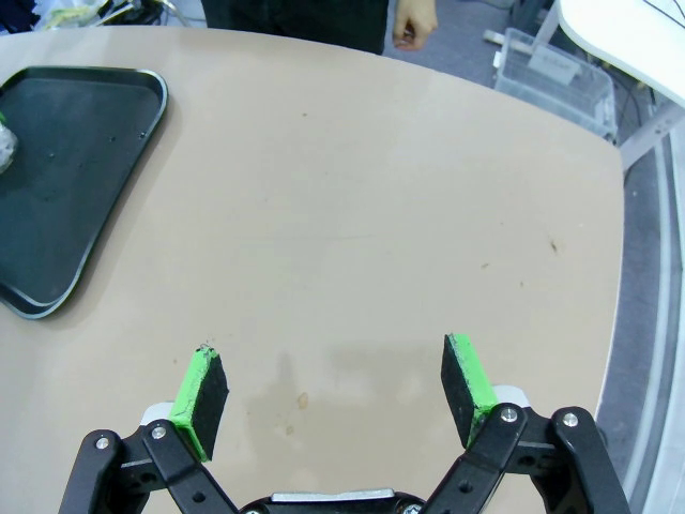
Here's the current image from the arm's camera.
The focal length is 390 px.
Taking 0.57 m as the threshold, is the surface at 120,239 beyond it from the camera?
no
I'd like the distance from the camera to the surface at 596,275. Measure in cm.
28.8
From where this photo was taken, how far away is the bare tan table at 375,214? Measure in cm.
29.9
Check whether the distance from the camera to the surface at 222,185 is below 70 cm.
yes
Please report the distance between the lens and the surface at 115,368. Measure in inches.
10.3
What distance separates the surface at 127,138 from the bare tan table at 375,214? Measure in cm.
24.6
